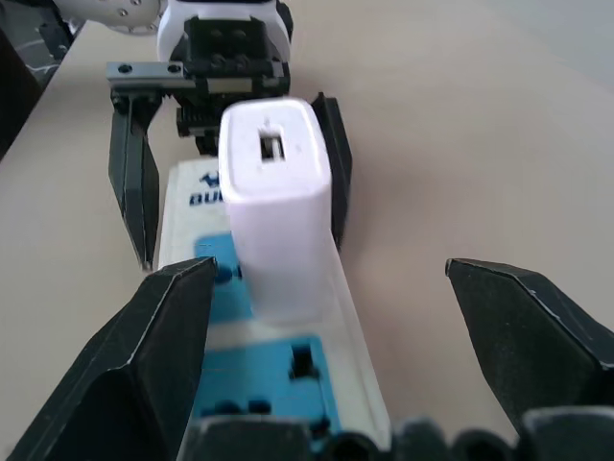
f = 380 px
[request] How far is the spot at (132, 157) from where the picture was taken in centimeters? Tell me briefly.
[reply] About 15.0 centimetres from the camera.
[request] Relative to the camera, is the spot at (173, 172) nearer than the spot at (249, 266)?
[reply] No.
[request] depth of the spot at (308, 287)
Use centimeters. Answer in a sentence.
[reply] The depth is 9.9 centimetres.
[request] please estimate depth for the spot at (125, 31)
Use centimeters. Tell me briefly.
[reply] Maybe 25.6 centimetres.
